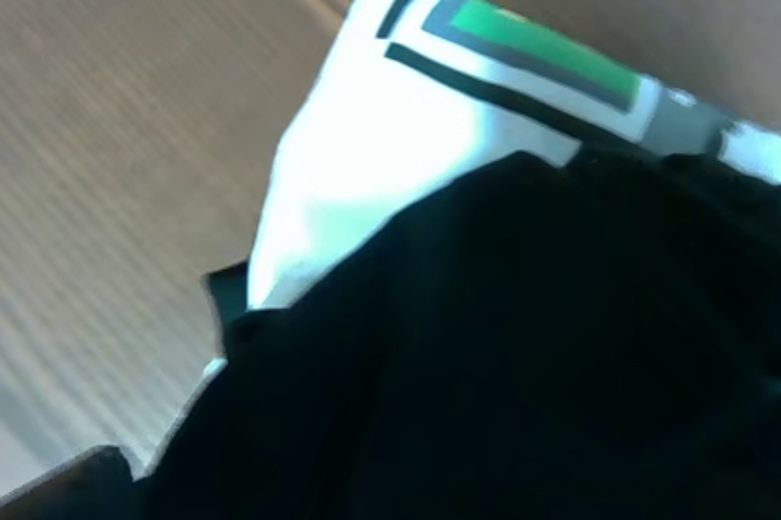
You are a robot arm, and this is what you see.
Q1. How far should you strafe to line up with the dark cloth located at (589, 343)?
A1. About 3.4cm to the right, I think.

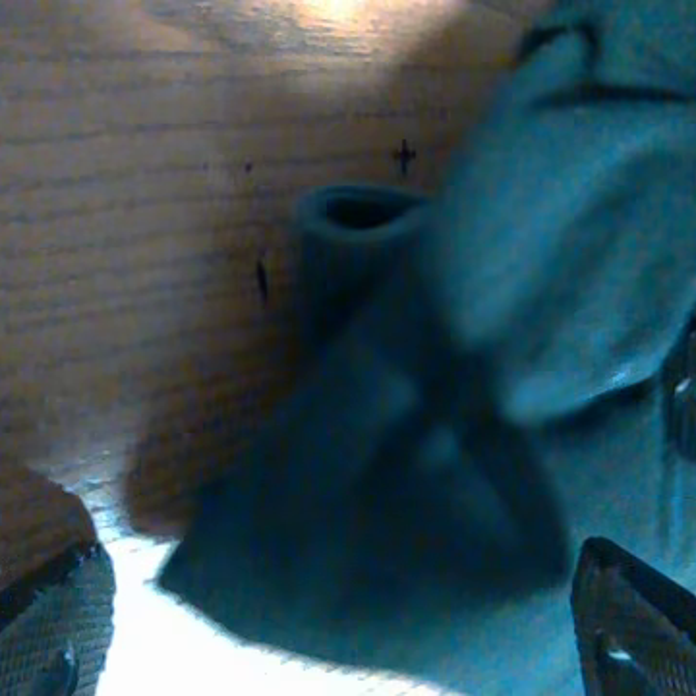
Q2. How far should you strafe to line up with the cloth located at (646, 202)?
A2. About 6.0cm to the right, I think.

